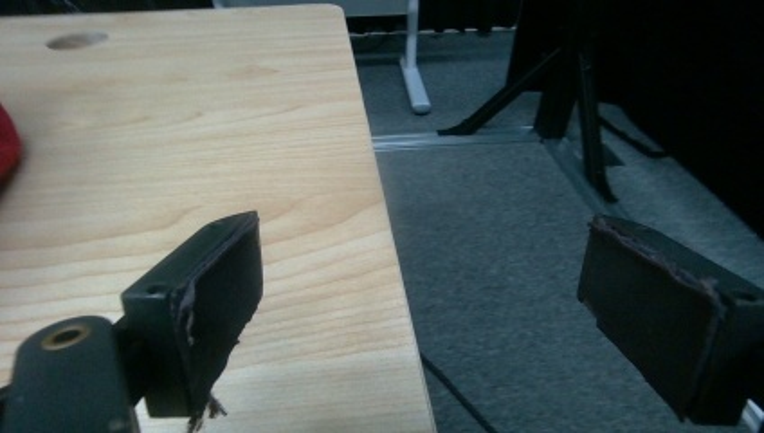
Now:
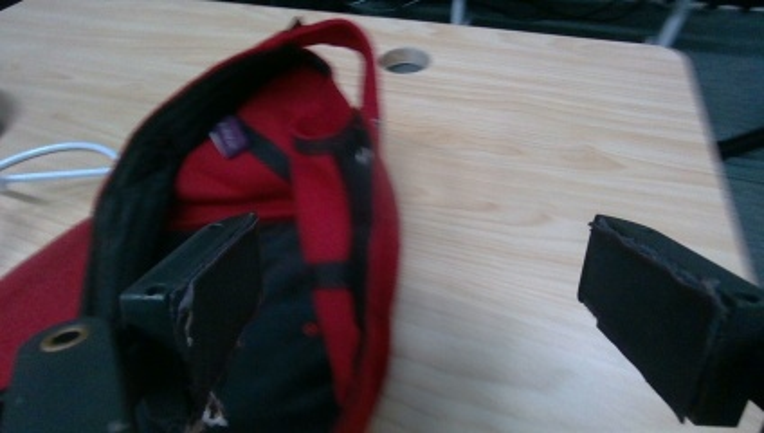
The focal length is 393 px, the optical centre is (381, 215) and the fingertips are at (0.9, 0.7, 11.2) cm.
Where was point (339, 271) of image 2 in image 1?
out of view
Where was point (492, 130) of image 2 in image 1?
[160, 70]
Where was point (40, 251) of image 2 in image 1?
out of view
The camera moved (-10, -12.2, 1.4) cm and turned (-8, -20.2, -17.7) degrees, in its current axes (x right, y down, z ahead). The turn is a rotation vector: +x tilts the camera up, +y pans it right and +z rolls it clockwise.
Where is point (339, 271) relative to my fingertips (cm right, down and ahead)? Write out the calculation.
In image 1: out of view, so can't triangulate
Estimated depth ≈ 20.0 cm
Right of the camera = (x - centre x) · depth / focal length = (339 - 381) · 20.0 / 393 = -2.1 cm
Down from the camera = (y - centre y) · depth / focal length = (271 - 215) · 20.0 / 393 = 2.8 cm
Offset = (right, down, depth) - fingertips = (-2.1, 2.8, 20.0) - (0.9, 0.7, 11.2) = (-3.0, 2.1, 8.8) cm
Between the fingers? no
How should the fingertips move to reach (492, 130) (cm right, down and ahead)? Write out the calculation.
In image 1: (160, 70)
Lens distortion: small
Without the rotation = (160, 70) rotated by (8, 20.2, 17.7) degrees = (365, -16)
Disparity in y = -16 - 130 = -146 px
Pixels from centre = -16 - 215 = -231 px
Depth = (focal length · move down - pixels from centre · move ahead) / disparity = (393 · (-12.2) - (-231) · 1.4) / (-146) = (-4794.6 - (-323.4)) / (-146) = -4471.2 / (-146) = 30.6 cm
Right of the camera = (x - centre x) · depth / focal length = (492 - 381) · 30.6 / 393 = 8.6 cm
Down from the camera = (y - centre y) · depth / focal length = (130 - 215) · 30.6 / 393 = -6.6 cm
Offset = (right, down, depth) - fingertips = (8.6, -6.6, 30.6) - (0.9, 0.7, 11.2) = (7.7, -7.3, 19.4) cm
Between the fingers? no
